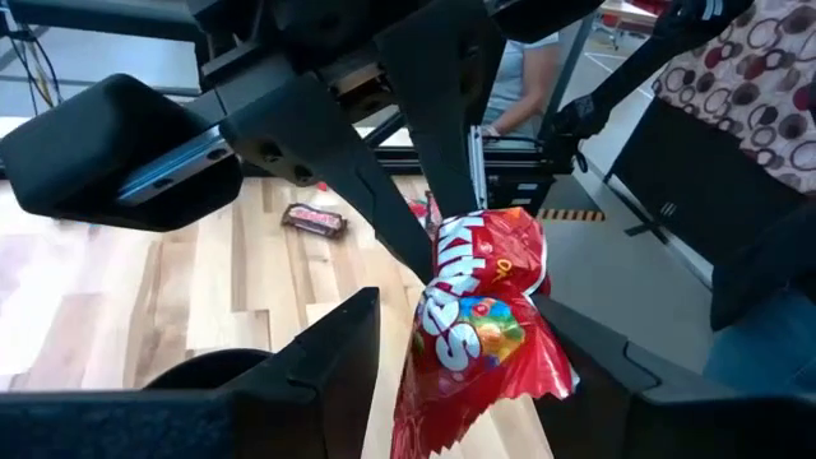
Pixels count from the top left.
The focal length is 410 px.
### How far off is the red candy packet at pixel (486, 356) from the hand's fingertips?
It measures 2.6cm.

